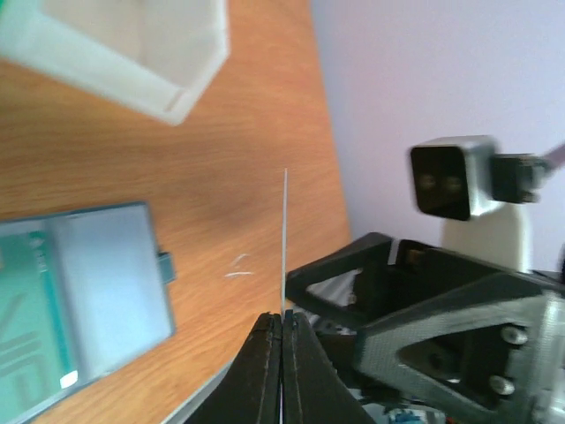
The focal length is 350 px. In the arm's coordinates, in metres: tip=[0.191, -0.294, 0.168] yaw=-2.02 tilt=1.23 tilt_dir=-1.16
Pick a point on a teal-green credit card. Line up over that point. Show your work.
Teal-green credit card: pixel (38, 368)
Going straight down, the gripper lands at: (9, 327)
Gap right in the image ≈ 0.018 m
Gap up in the image ≈ -0.019 m
Image right, in the arm's axes = (cos(yaw), sin(yaw)) = (cos(-2.02), sin(-2.02)) = (-0.434, -0.901)
Image up, in the arm's axes = (-sin(yaw), cos(yaw)) = (0.901, -0.434)
Move = gap right · image right + gap up · image up = 0.018 · (-0.434, -0.901) + (-0.019) · (0.901, -0.434) = (-0.025, -0.008) m
New position = tip + move = (0.191, -0.294) + (-0.025, -0.008) = (0.166, -0.302) m
Distance to move = √((-0.025)² + (-0.008)²) = 0.026 m
Lined up to begin with (within 0.02 m)? 0.026 ≥ 0.02, so no
